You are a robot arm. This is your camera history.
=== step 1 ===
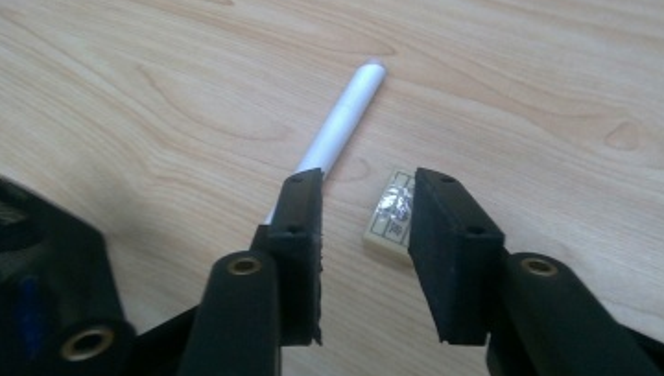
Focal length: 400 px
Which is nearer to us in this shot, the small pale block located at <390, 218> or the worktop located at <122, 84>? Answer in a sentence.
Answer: The nearer to the camera, of the small pale block located at <390, 218> and the worktop located at <122, 84>, is the small pale block.
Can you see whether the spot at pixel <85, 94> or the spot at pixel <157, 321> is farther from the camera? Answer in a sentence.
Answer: Of the two, the spot at pixel <85, 94> and the spot at pixel <157, 321>, the farther is the spot at pixel <85, 94>.
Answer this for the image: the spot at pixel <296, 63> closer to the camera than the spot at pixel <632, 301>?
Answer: no
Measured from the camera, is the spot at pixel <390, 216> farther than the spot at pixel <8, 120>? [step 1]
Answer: no
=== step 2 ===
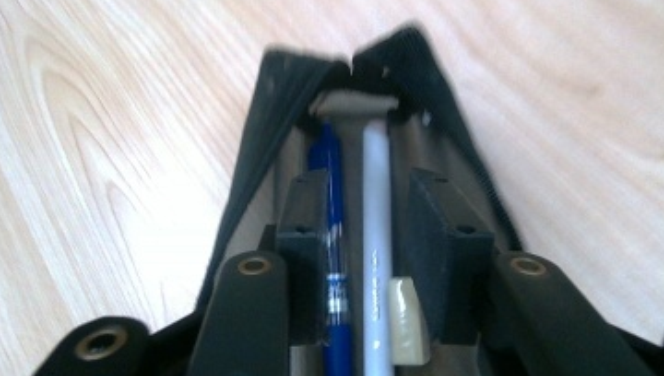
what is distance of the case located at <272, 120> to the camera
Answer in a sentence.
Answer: Looking through the camera, the case located at <272, 120> is about 13.4 cm away.
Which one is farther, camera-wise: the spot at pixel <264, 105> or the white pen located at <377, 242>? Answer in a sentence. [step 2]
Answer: When the spot at pixel <264, 105> and the white pen located at <377, 242> are compared by camera distance, the farther is the white pen located at <377, 242>.
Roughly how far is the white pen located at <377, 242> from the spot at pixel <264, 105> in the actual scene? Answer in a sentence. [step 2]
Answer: A string stretched from the white pen located at <377, 242> to the spot at pixel <264, 105> would measure 7.9 cm.
